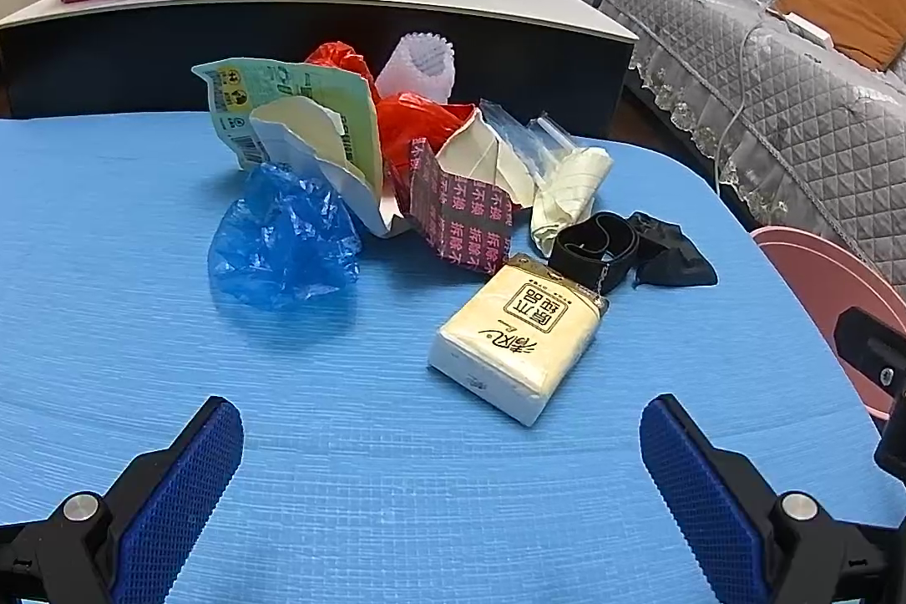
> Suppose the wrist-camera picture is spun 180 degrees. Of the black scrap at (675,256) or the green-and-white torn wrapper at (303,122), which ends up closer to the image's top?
the black scrap
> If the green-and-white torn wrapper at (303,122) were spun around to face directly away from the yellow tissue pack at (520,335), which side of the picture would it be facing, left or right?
left
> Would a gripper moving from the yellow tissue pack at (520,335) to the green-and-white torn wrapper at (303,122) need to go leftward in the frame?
yes
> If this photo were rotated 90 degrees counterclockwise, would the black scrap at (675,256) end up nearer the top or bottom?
top
